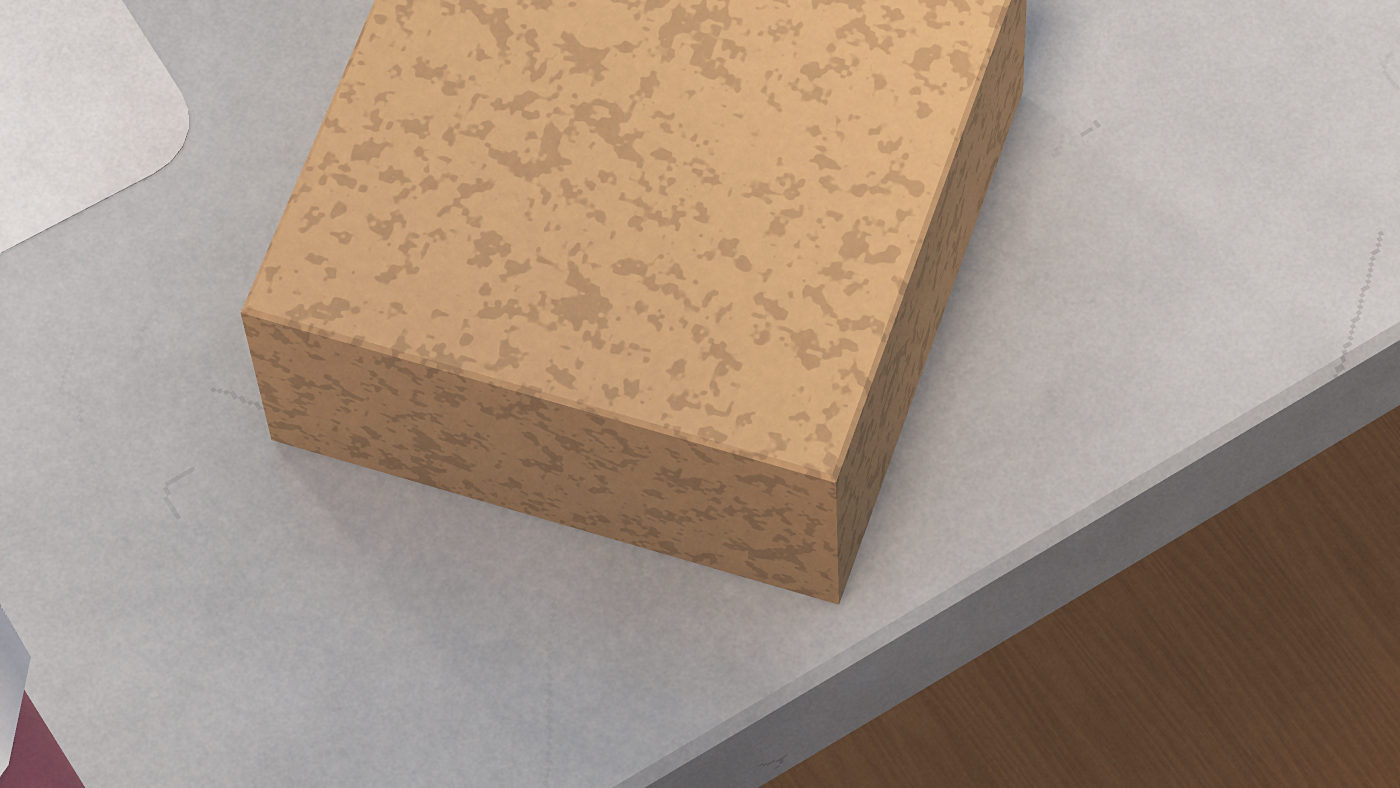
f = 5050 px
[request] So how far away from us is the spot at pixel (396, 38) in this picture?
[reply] 79.3 cm.
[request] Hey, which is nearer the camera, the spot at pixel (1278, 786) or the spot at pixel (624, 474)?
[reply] The spot at pixel (624, 474).
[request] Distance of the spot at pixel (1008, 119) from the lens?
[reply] 82.8 cm.
